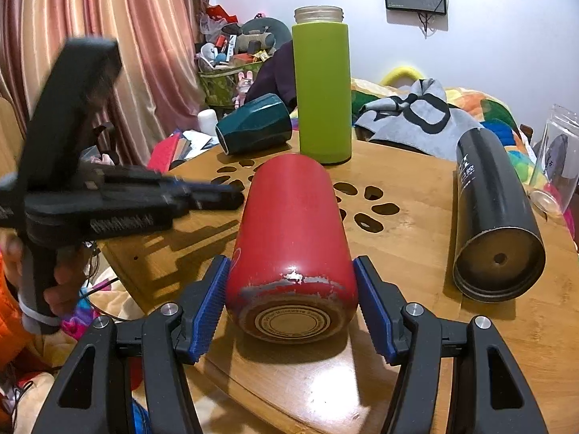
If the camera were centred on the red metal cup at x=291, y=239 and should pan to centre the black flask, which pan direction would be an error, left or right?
Left.
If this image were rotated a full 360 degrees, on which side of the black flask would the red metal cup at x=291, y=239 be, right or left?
Left.
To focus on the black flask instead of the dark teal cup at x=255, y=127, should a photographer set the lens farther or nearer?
Nearer.
